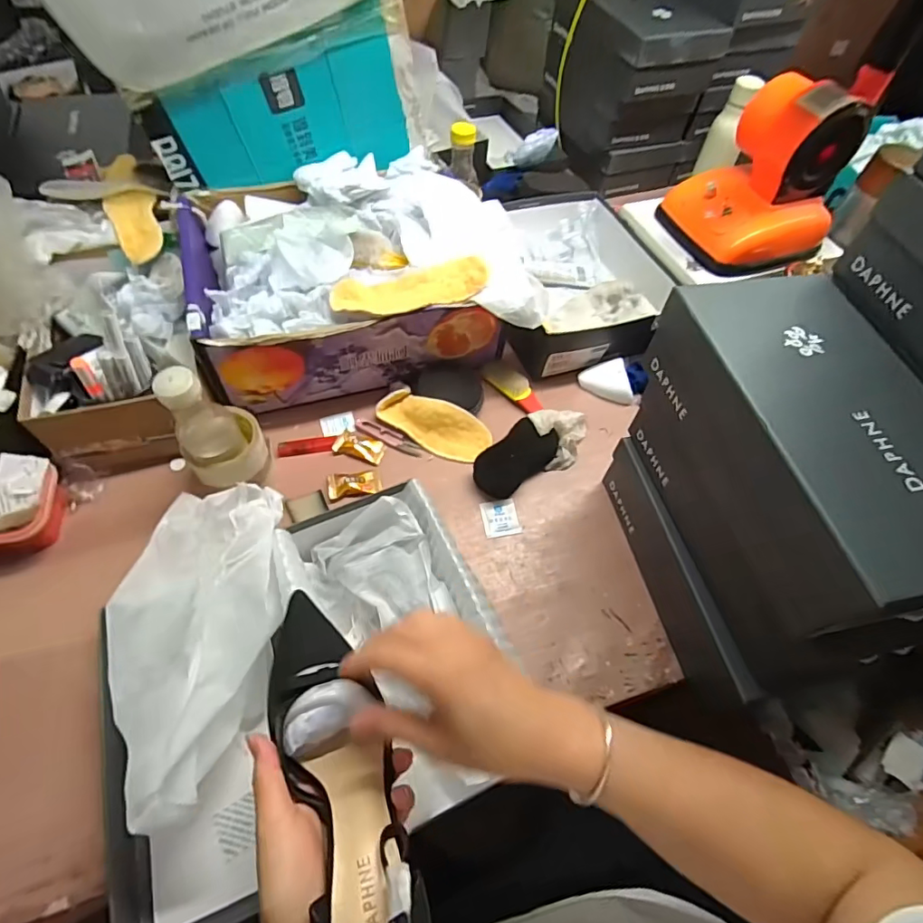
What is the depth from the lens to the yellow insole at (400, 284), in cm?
64.4
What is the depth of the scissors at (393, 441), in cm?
70.6
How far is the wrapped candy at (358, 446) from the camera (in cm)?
69.5
